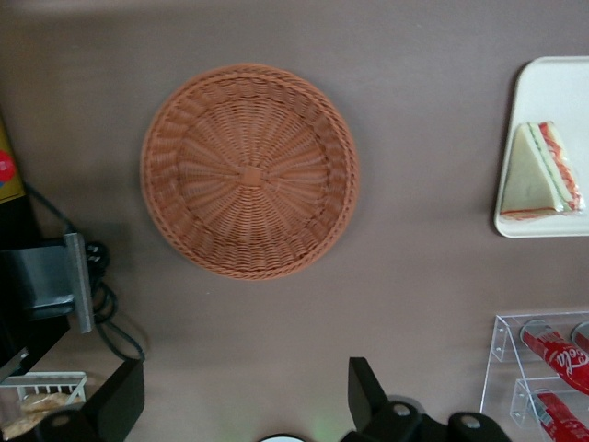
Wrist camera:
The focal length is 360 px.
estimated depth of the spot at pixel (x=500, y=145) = 21.2 inches
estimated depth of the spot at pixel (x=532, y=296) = 24.4 inches
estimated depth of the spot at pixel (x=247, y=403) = 26.5 inches
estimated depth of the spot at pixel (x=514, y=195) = 21.3 inches
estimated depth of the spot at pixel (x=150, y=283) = 23.2 inches
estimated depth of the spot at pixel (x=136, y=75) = 19.3 inches
